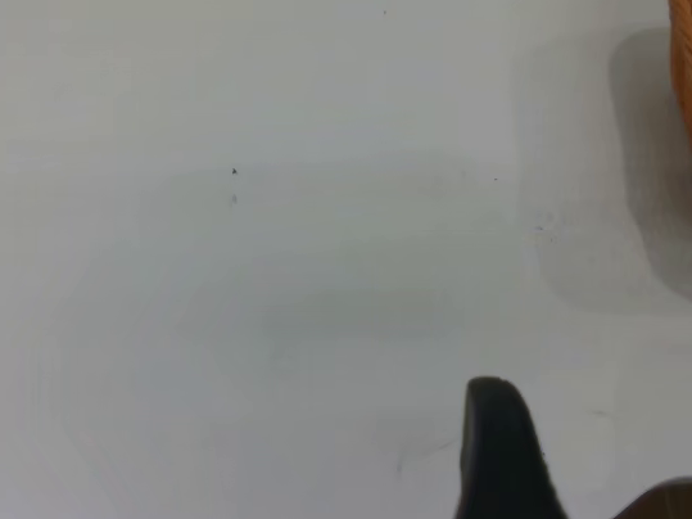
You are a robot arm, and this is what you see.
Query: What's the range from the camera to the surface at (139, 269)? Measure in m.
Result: Somewhere near 0.456m.
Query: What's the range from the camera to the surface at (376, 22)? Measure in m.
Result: Somewhere near 0.552m.
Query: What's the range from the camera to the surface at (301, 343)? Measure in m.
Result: Somewhere near 0.428m.
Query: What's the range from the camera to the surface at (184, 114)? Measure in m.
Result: Somewhere near 0.516m.
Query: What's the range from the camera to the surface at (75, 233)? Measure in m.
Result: Somewhere near 0.471m.
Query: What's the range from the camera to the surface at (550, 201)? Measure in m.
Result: Somewhere near 0.470m.
